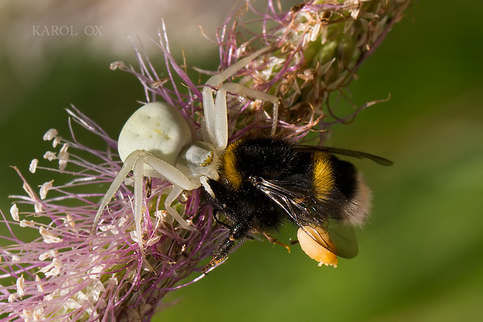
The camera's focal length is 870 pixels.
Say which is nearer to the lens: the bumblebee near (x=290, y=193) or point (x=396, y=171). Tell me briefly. The bumblebee near (x=290, y=193) is nearer the lens.
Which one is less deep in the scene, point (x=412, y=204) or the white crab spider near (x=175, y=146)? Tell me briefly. the white crab spider near (x=175, y=146)
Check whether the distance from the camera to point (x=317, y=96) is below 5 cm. no
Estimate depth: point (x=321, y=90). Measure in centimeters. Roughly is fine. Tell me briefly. That's 8 cm.
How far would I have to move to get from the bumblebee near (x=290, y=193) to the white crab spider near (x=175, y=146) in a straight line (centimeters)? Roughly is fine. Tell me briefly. About 1 cm, straight-line.
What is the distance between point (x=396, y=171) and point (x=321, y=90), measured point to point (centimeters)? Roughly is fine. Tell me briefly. Estimated: 3 cm.
